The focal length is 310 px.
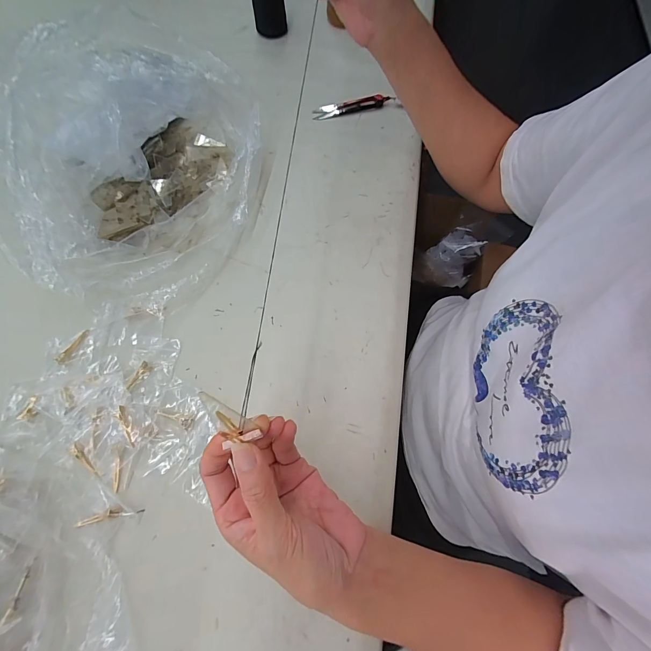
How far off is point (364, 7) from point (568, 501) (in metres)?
0.416

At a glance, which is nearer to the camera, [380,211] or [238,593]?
[238,593]

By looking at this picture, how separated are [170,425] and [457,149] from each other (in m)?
0.450

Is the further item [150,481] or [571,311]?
[150,481]

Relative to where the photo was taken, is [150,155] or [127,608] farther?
[150,155]

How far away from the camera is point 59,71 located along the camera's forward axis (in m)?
0.347

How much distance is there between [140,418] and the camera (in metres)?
0.304

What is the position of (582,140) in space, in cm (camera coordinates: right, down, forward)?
(20.1, -14.5, 24.2)

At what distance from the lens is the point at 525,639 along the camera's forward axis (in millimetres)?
223

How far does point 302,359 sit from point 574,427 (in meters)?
0.230

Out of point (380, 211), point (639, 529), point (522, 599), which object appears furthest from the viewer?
point (380, 211)

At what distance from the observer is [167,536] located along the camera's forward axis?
28.0 centimetres

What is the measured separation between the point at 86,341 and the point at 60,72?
0.304 meters

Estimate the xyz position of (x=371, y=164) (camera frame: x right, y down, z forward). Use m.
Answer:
(0.063, -0.223, 0.427)

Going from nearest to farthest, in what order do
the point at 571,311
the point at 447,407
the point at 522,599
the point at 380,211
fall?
the point at 571,311, the point at 522,599, the point at 447,407, the point at 380,211

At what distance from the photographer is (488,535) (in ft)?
1.180

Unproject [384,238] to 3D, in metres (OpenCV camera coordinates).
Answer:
(0.074, -0.109, 0.388)

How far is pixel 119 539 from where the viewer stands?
10.90 inches

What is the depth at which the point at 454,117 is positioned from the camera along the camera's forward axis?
0.360 m

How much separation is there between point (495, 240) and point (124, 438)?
3.663ft

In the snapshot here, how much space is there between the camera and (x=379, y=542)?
0.227 metres

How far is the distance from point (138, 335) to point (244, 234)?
0.166 m

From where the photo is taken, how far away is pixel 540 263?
0.251 m
